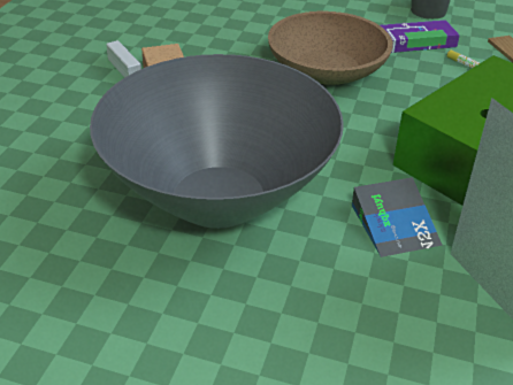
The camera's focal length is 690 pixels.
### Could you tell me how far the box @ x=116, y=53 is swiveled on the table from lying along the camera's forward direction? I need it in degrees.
33°.

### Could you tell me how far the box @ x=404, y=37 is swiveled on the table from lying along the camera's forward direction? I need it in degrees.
77°.

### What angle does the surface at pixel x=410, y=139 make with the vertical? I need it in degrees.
0°.

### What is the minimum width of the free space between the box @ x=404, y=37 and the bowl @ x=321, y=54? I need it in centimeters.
1.3 centimetres.

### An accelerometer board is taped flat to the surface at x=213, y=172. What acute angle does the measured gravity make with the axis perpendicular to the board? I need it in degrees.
1°.

